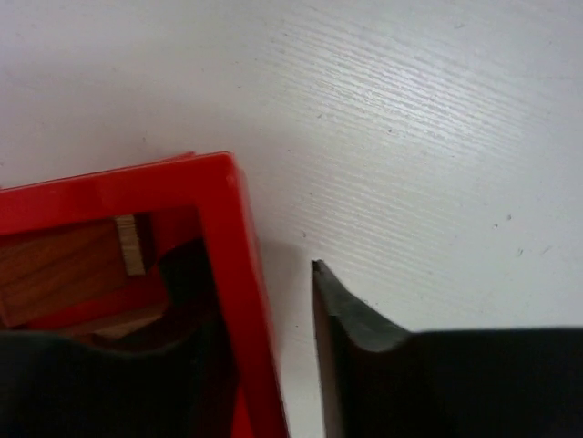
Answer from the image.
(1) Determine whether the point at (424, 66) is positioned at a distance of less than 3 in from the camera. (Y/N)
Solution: N
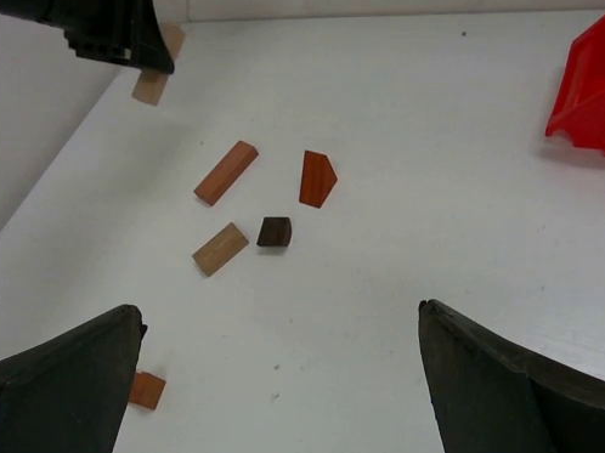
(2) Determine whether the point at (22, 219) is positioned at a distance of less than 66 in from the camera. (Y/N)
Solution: Y
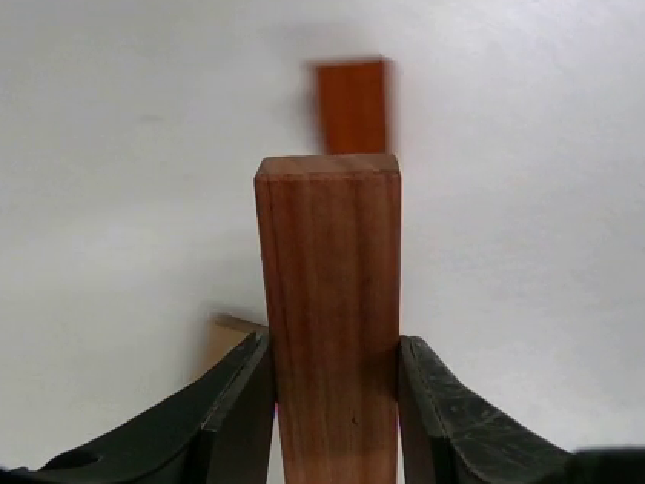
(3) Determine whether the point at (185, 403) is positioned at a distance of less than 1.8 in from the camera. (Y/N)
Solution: N
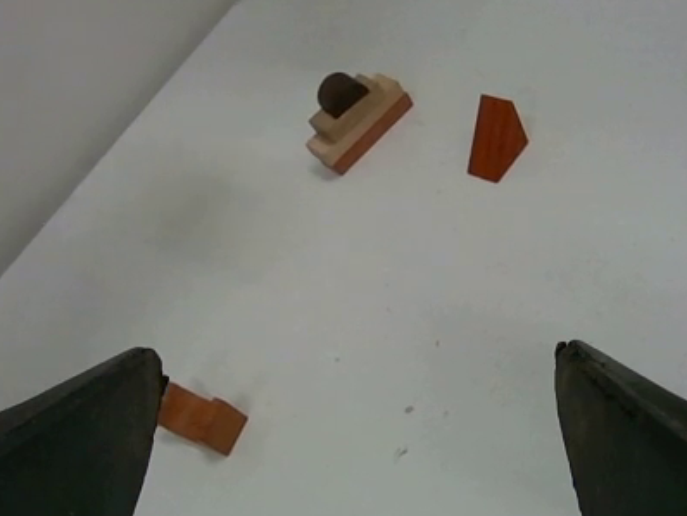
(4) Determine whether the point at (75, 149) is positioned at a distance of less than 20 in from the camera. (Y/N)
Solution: N
